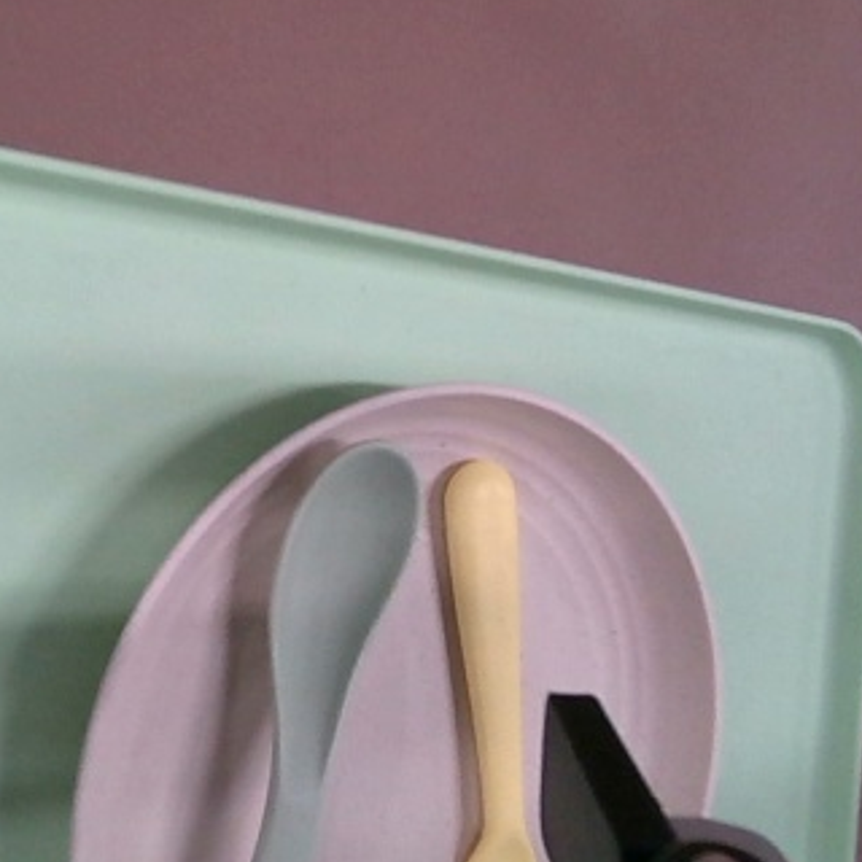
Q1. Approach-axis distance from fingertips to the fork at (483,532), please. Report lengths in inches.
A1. 4.2 in ahead.

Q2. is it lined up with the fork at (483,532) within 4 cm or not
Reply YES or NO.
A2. NO

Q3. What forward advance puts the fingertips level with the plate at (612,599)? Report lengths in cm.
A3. Roughly 13.0 cm ahead of the tips.

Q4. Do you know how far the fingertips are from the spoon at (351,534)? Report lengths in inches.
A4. The fingertips are 3.7 in from the spoon at (351,534).

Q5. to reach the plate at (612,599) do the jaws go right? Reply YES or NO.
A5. YES

